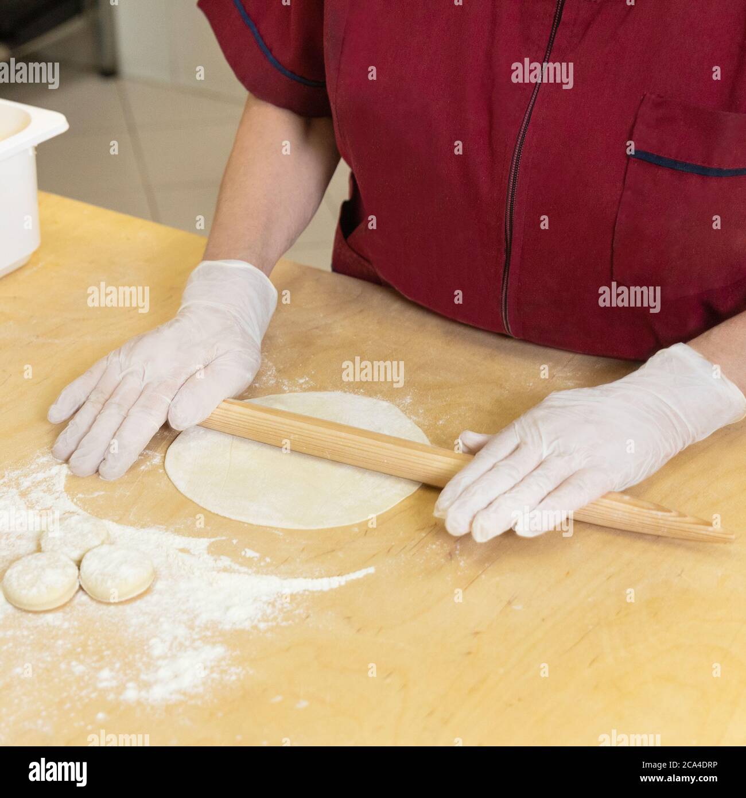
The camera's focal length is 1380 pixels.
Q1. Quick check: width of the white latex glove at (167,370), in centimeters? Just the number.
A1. 8.1

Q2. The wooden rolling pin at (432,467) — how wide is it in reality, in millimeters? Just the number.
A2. 26

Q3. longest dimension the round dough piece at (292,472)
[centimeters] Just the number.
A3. 18.7

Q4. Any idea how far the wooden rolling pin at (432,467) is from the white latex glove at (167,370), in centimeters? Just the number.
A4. 22.9

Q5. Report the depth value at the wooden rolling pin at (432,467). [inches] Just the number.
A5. 38.5

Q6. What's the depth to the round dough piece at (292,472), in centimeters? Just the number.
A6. 100.7

